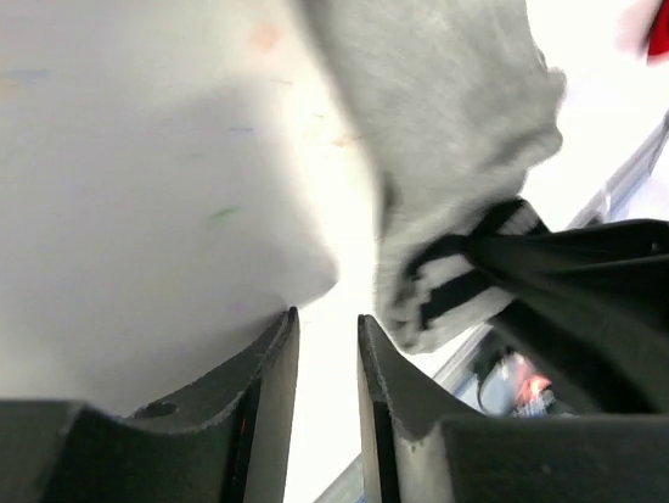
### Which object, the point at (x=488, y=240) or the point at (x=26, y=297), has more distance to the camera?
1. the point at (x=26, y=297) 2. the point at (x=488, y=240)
2.

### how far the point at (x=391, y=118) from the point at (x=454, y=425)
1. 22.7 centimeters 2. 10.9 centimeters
2.

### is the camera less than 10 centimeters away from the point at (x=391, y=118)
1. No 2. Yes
1.

